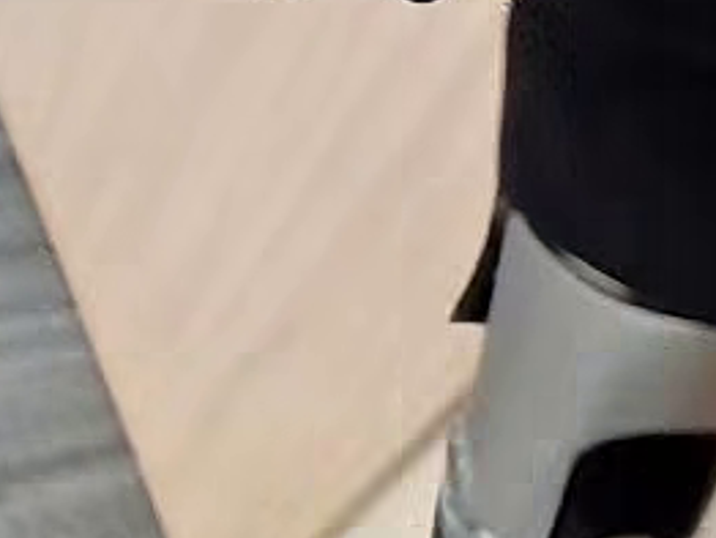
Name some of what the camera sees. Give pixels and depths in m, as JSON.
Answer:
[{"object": "wood panel", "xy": [244, 217], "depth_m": 0.763}]

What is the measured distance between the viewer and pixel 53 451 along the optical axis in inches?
34.28

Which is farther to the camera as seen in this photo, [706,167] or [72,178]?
[72,178]

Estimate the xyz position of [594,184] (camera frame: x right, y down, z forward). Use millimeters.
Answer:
(27, -9, 91)

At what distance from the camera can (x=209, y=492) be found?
804 millimetres

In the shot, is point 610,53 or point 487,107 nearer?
point 610,53

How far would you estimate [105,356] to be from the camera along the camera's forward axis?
0.966 m

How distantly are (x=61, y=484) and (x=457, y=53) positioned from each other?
0.558 m

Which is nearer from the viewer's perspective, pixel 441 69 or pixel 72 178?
pixel 441 69

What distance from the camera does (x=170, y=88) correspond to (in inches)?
33.36

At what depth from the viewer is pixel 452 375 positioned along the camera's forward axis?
0.575 metres

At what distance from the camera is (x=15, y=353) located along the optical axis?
925 mm

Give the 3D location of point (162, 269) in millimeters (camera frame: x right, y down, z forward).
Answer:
(-187, -4, 876)

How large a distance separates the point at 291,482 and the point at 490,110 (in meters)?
0.361

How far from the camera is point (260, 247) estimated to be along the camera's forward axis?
29.38 inches

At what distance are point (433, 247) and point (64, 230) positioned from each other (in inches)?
23.84

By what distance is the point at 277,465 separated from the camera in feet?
2.433

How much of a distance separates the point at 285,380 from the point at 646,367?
1.937 ft
